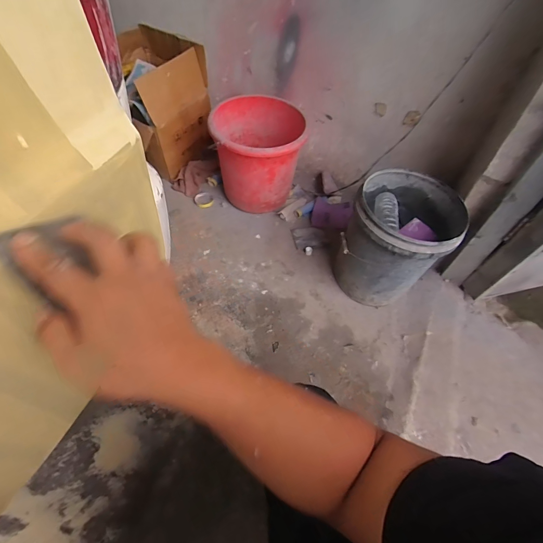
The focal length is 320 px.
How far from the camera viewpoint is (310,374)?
3.109 feet

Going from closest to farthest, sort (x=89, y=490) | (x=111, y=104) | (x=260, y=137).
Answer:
(x=111, y=104) < (x=89, y=490) < (x=260, y=137)

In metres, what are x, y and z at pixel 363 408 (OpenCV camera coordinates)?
(0.251, 0.374, 0.886)

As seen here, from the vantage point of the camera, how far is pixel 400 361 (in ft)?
3.341

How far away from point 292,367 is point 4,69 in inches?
34.91

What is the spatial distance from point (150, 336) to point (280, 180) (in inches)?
43.57

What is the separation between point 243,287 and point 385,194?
0.556 meters

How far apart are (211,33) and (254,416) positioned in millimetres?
1513

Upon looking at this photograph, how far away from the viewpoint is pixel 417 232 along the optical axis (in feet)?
3.286

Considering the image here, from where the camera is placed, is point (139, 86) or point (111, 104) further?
point (139, 86)

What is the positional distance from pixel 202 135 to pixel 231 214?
0.418 m

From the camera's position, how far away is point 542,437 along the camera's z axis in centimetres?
97.0

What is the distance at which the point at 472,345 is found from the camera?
111.3 centimetres

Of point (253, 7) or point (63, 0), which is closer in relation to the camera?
point (63, 0)

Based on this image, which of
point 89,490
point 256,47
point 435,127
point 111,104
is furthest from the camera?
point 256,47

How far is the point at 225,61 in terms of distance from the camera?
4.411ft

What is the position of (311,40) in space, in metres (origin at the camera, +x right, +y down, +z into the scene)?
(0.144, -0.832, 1.168)

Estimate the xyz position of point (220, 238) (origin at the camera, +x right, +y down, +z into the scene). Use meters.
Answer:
(-0.196, -0.126, 1.251)

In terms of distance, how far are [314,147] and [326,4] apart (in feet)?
1.601

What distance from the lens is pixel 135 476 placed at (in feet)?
2.570

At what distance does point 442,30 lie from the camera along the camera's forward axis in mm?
932

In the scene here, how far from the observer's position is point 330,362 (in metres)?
0.997

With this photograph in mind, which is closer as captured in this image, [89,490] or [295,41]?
[89,490]
